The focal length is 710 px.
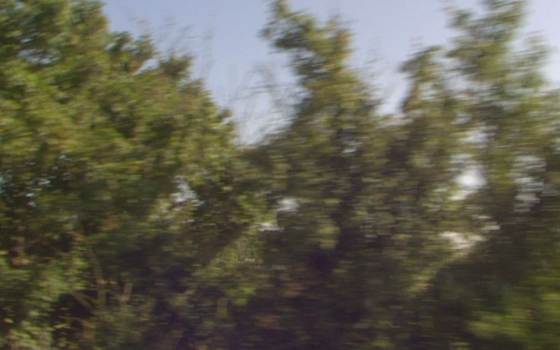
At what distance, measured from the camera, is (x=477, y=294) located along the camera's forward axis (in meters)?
6.04

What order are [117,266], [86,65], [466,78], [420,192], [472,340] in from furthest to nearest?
[86,65]
[117,266]
[420,192]
[466,78]
[472,340]

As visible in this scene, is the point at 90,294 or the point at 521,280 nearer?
the point at 521,280

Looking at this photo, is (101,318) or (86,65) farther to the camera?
(101,318)

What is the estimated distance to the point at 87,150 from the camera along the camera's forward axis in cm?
795

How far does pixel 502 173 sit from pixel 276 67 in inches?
103

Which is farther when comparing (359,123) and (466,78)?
(359,123)

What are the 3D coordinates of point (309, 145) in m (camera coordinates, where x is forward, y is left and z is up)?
(8.37, -0.37, 0.33)

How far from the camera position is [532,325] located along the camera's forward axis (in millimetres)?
5880

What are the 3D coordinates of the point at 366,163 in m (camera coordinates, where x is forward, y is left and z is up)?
(9.31, -1.16, 0.14)

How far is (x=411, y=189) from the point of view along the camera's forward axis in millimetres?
7710

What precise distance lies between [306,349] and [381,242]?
147cm

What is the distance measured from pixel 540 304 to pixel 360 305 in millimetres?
1981

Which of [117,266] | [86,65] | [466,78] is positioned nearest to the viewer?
[466,78]

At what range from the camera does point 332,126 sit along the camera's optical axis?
8.37m

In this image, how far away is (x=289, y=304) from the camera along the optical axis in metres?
7.55

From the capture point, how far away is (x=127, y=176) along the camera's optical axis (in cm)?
800

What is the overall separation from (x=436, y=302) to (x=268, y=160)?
2153mm

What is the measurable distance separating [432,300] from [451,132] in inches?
72.5

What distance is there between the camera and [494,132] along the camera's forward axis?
648 centimetres

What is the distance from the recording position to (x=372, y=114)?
8.16m

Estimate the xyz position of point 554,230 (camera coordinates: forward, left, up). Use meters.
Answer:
(6.17, -2.49, -0.47)

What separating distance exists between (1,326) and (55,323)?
2.22m
